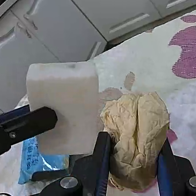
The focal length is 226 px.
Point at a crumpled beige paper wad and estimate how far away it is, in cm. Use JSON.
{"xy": [136, 134], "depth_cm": 10.8}
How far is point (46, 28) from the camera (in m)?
1.18
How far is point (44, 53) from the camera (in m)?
1.14
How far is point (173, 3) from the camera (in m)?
1.30
